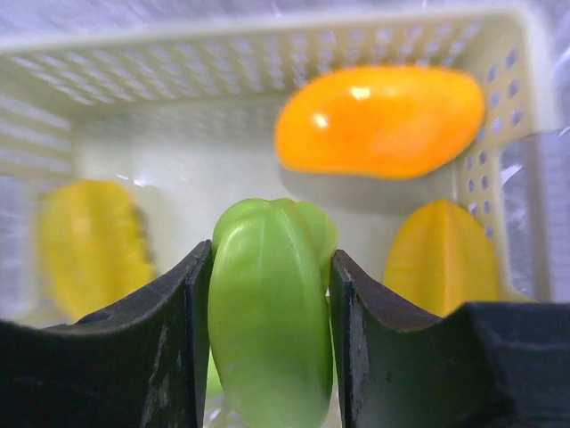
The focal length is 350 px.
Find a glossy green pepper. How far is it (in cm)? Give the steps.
Position in the image: (273, 247)
Endpoints: (209, 311), (328, 315)
Apparent size = sqrt((328 - 209)**2 + (315 - 311)**2) = 119 px
Actual size ~ 3.8 cm
Distance = focal length * actual size / apparent size = 350 * 3.8 / 119 = 11.2 cm
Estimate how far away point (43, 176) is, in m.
0.217
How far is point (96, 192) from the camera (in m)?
0.209
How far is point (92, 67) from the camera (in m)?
0.195
